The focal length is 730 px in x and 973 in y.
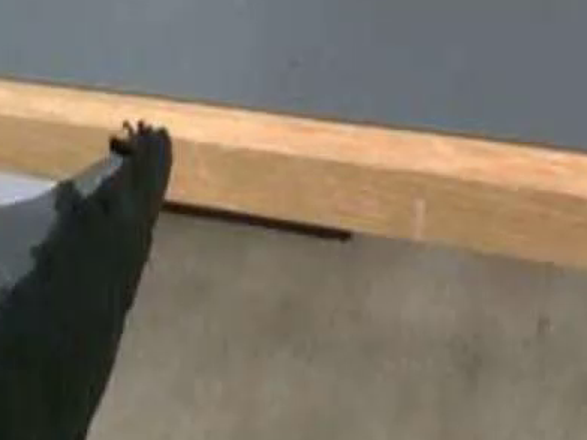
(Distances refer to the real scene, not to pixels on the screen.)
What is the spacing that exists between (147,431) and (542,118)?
3.127 ft

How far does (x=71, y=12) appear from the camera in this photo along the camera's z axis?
0.32 meters

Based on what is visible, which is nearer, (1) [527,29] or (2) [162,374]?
(1) [527,29]

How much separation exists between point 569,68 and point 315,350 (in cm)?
91.5

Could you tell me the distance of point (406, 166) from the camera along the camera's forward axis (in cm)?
24.3

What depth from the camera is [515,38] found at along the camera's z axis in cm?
26.0

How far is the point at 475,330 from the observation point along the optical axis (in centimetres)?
110.5

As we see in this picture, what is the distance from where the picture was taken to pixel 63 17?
319mm

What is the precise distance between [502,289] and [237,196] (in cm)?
93.5

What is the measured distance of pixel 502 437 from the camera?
998 mm

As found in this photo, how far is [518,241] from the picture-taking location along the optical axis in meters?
0.24

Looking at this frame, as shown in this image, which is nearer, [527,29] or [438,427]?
[527,29]

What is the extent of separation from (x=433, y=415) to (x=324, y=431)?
0.507ft

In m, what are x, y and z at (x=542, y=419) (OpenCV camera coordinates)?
(0.348, 0.211, 1.001)

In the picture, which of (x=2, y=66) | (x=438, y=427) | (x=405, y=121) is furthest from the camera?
(x=438, y=427)

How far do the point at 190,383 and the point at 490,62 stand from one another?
94.0 cm

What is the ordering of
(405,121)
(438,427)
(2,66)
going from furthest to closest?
(438,427)
(2,66)
(405,121)

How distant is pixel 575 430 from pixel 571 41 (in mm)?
829

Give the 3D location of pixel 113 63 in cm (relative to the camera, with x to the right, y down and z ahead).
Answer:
(-6.8, -4.5, 29.5)

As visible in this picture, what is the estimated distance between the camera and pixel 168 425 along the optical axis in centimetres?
110.8

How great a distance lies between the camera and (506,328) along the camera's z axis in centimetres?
109.5

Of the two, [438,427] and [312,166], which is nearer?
[312,166]

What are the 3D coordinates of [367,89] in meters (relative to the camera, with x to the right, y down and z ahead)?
(0.027, -0.035, 0.260)
